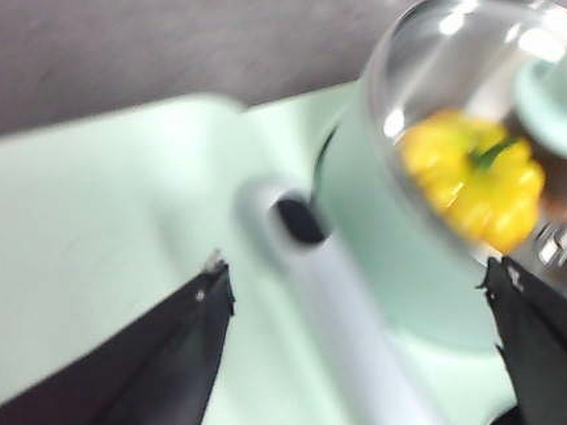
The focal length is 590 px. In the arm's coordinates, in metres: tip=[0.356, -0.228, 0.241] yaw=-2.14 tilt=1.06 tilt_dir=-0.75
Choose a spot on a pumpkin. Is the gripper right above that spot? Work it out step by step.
Pumpkin: pixel (474, 179)
Going straight down, the gripper lands at: (263, 422)
Error right in the picture: about 0.083 m
Error up in the picture: about 0.106 m
Picture right, in the arm's axes = (cos(yaw), sin(yaw)) = (cos(-2.14), sin(-2.14)) = (-0.539, -0.842)
Picture up, in the arm's axes = (-sin(yaw), cos(yaw)) = (0.842, -0.539)
Move = error right * picture right + error up * picture up = 0.083 * (-0.539, -0.842) + 0.106 * (0.842, -0.539) = (0.045, -0.127) m
New position = tip + move = (0.356, -0.228) + (0.045, -0.127) = (0.401, -0.355) m
Length of the move = sqrt(0.045^2 + (-0.127)^2) = 0.135 m
Lined up (within 0.02 m)? 0.135 >= 0.02, so no
